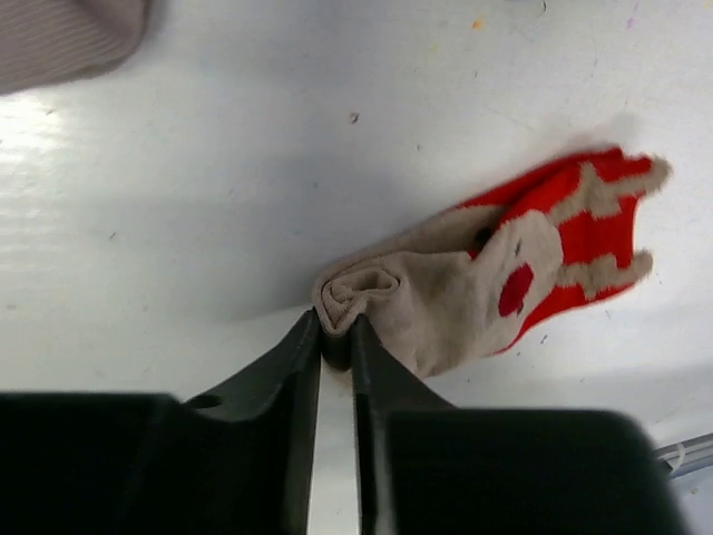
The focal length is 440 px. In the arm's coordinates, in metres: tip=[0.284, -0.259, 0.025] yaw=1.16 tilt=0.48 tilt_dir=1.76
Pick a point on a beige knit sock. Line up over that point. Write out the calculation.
Beige knit sock: pixel (52, 39)
Going straight down, the gripper lands at: (337, 322)
Error right in the picture ≈ -0.057 m
Error up in the picture ≈ 0.088 m
Picture right, in the arm's axes = (cos(yaw), sin(yaw)) = (cos(1.16), sin(1.16)) = (0.399, 0.917)
Picture up, in the arm's axes = (-sin(yaw), cos(yaw)) = (-0.917, 0.399)
Move = error right * picture right + error up * picture up = -0.057 * (0.399, 0.917) + 0.088 * (-0.917, 0.399) = (-0.103, -0.017) m
Target = tip + move = (0.284, -0.259) + (-0.103, -0.017) = (0.181, -0.276) m
Distance to move = sqrt((-0.103)^2 + (-0.017)^2) = 0.104 m
Lined up before moving (within 0.02 m)? 0.104 >= 0.02, so no
